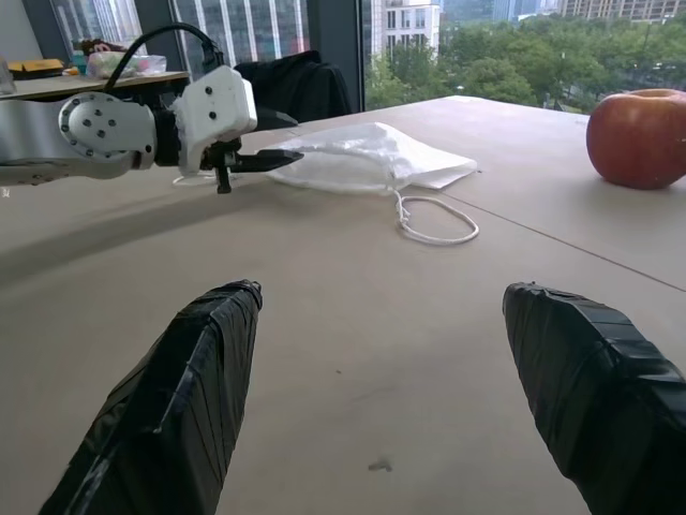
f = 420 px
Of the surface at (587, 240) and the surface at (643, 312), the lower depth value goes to the surface at (643, 312).
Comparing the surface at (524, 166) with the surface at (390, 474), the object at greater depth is the surface at (524, 166).
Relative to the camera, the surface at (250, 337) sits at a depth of 9.8 cm.
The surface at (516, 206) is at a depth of 37.0 cm.
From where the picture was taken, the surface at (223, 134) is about 33.1 cm away.
